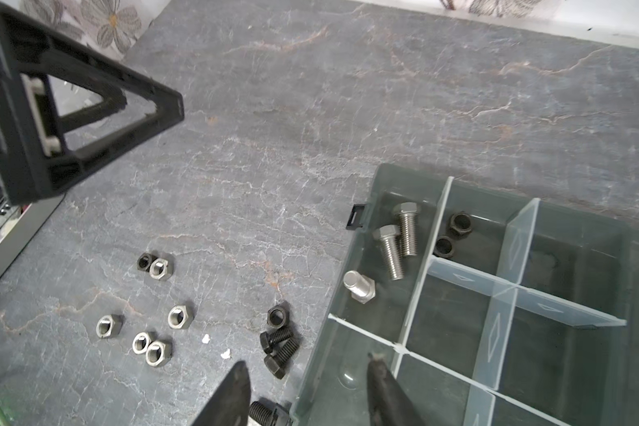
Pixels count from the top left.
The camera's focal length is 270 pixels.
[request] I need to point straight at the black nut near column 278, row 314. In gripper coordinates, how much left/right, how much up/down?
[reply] 2.7 centimeters left, then 12.6 centimeters down
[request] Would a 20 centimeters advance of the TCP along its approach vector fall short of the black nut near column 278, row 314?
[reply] no
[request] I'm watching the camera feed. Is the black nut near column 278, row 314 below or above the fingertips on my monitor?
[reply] above
